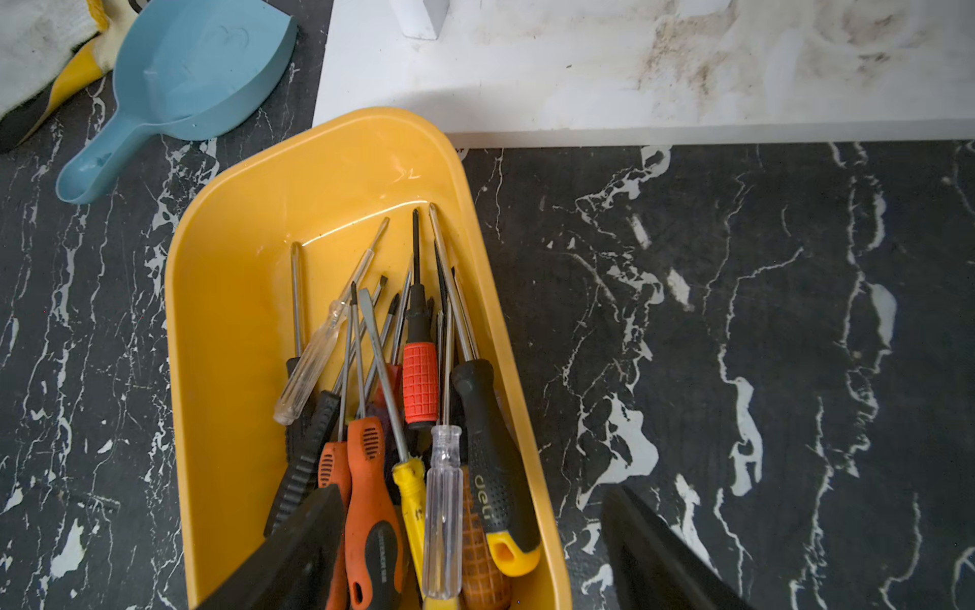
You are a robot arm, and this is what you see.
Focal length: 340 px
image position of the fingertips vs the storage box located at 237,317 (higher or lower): lower
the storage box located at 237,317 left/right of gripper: left
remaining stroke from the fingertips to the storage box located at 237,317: 120 millimeters
